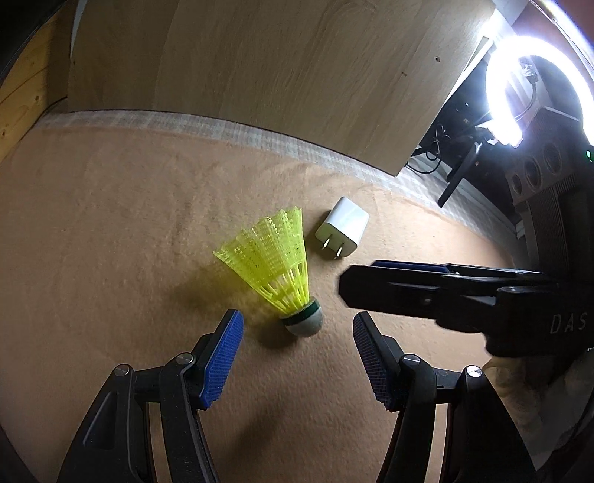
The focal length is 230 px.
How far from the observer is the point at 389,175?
0.335m

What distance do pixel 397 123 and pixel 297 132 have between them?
145 millimetres

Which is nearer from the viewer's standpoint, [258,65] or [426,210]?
[258,65]

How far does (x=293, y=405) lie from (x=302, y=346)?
43 millimetres

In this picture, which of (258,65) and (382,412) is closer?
(382,412)

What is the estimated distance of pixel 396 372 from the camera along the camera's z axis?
0.231ft

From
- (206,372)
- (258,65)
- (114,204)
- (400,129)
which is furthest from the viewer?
(400,129)

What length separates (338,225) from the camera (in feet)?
0.617

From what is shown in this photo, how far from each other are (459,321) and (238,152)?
236 millimetres

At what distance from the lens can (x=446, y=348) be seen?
201mm

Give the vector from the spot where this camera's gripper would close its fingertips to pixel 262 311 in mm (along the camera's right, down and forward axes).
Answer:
(-24, 5, 22)

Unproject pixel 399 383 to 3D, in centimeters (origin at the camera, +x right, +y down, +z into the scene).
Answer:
(3.6, 4.7, 6.7)

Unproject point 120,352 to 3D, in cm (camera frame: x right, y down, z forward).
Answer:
(-11.1, 6.1, 10.0)

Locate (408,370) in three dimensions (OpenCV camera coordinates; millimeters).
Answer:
(40, 43, 68)

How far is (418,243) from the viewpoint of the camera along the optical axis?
0.875 feet

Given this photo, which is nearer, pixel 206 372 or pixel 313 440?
pixel 206 372

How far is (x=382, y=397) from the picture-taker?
69 millimetres

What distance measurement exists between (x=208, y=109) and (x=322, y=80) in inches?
5.71

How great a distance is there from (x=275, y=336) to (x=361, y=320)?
0.065 meters

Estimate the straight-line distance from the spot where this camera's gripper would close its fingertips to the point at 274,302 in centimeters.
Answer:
1.7

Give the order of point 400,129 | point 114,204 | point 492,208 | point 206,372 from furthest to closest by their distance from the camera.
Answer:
1. point 492,208
2. point 400,129
3. point 114,204
4. point 206,372

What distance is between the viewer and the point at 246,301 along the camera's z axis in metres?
0.152

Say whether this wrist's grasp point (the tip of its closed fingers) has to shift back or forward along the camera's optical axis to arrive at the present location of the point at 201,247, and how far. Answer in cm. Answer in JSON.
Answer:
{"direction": "forward", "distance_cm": 2.7}

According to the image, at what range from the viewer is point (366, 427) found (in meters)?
0.133

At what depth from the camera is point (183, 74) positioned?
0.185 meters

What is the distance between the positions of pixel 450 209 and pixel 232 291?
44.8 centimetres

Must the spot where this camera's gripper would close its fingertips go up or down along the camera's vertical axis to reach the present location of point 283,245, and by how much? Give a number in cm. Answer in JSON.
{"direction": "up", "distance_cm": 3.9}
